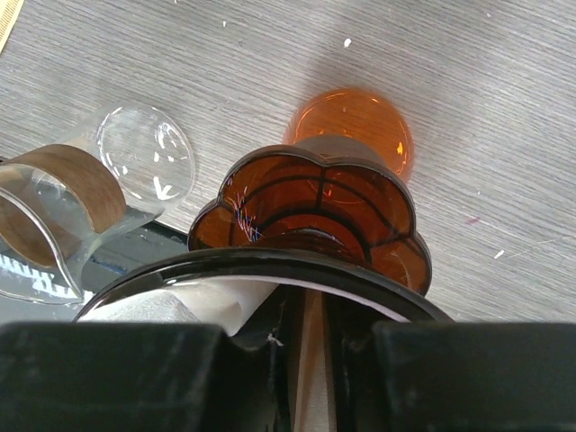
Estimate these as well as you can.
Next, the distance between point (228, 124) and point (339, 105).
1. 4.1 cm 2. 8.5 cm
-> 2
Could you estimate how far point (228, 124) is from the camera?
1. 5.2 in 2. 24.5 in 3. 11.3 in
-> 3
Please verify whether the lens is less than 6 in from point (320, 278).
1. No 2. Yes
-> 2
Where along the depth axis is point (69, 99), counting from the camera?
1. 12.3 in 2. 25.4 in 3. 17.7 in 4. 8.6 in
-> 1
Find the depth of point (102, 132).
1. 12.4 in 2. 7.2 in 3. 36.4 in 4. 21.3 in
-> 1
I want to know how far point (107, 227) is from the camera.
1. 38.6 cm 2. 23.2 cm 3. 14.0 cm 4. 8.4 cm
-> 2
